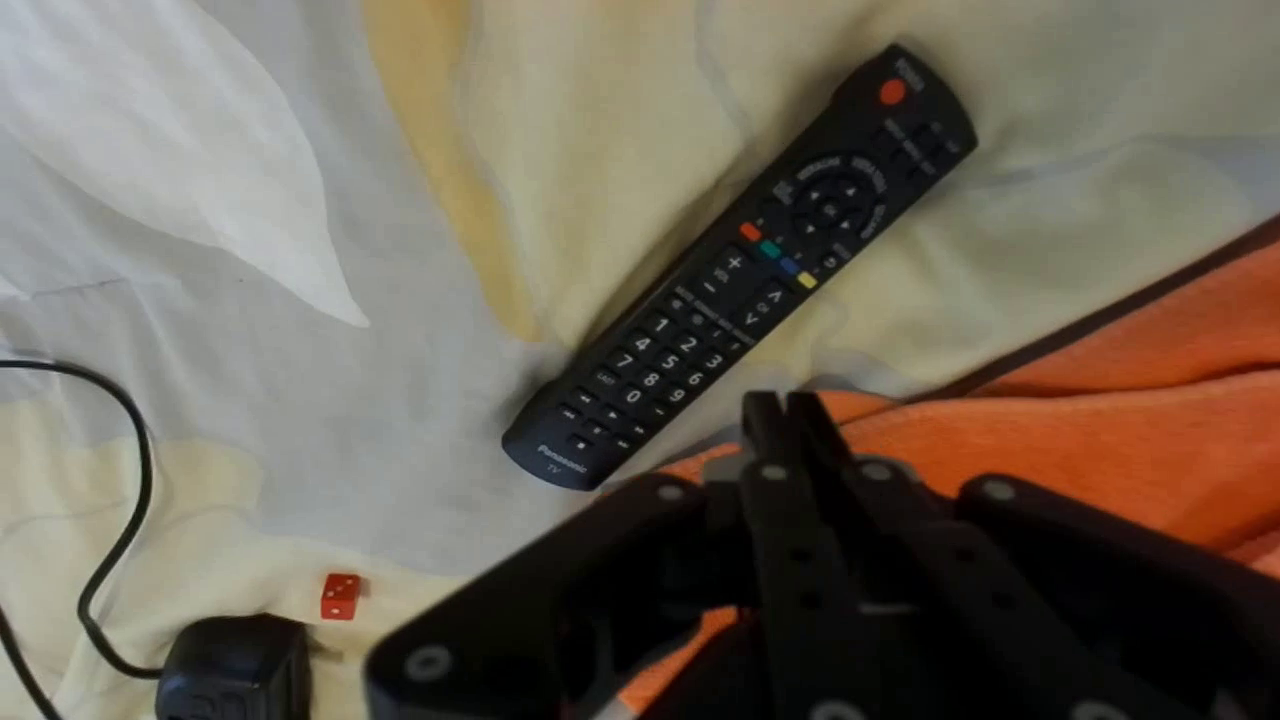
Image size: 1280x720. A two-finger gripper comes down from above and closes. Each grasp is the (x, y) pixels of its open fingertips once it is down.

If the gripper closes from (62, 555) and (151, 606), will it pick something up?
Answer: Yes

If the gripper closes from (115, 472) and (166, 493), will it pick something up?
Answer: No

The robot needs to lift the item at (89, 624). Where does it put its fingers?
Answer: [[83, 559], [139, 586]]

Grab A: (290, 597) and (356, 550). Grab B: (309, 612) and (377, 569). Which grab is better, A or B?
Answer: B

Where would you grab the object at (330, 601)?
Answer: [[313, 584], [372, 603]]

